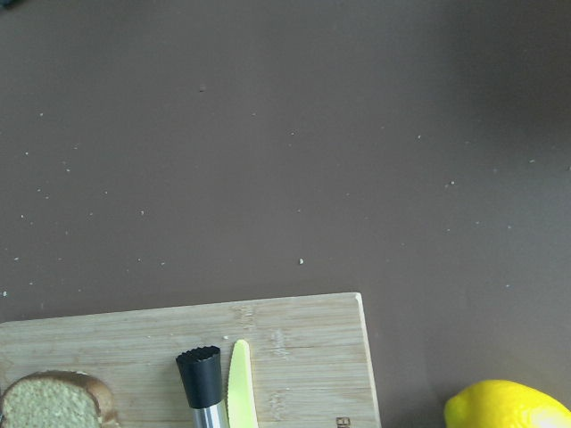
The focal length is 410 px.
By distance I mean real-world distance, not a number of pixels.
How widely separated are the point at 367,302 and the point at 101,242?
233 mm

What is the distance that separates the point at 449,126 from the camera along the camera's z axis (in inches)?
11.38

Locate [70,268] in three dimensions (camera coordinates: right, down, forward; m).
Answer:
(-0.194, 0.050, 0.370)

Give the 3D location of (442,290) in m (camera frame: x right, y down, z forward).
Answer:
(0.110, 0.055, 0.292)

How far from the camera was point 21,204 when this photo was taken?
1.257 feet

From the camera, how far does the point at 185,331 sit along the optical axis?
32.4cm

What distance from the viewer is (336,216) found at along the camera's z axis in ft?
1.017

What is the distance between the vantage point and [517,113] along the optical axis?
0.912ft

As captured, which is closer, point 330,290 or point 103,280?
point 330,290

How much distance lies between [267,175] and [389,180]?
9.3 centimetres

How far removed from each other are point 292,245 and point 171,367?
137 mm

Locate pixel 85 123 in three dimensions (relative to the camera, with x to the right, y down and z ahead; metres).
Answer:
(-0.178, -0.079, 0.364)

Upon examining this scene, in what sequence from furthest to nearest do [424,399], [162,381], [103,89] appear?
[103,89], [162,381], [424,399]

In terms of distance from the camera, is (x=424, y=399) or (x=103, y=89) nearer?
(x=424, y=399)

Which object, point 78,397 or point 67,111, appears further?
point 67,111

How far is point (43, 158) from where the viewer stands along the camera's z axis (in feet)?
1.234

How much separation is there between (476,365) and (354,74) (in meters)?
0.225

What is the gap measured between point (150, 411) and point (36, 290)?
6.22 inches

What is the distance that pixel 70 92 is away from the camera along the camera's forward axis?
1.206 ft

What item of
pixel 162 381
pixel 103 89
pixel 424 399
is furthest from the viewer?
pixel 103 89

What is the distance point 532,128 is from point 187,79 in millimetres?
259

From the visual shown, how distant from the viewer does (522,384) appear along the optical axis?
0.917ft

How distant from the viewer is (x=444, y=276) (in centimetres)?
29.1
